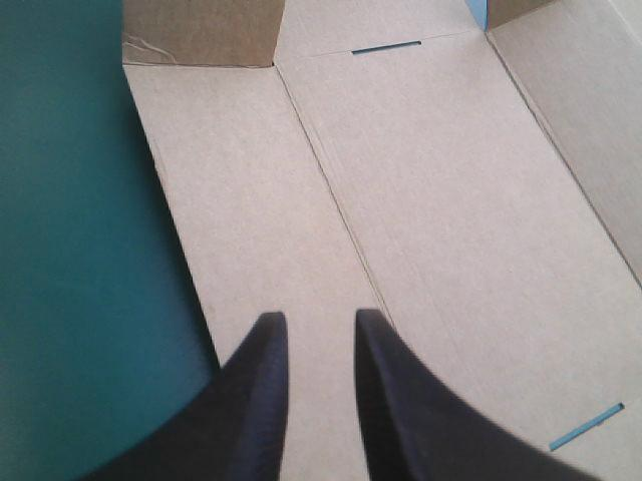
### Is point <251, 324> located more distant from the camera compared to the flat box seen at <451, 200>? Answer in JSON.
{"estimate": false}

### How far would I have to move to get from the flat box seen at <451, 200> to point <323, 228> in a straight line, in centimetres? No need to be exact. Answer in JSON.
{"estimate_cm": 9}

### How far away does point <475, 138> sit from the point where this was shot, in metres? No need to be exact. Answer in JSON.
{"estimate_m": 0.34}

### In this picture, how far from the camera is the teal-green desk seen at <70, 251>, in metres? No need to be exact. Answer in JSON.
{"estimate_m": 0.25}

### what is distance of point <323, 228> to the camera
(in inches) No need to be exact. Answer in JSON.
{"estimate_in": 11}

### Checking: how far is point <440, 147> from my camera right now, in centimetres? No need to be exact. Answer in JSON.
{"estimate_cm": 33}

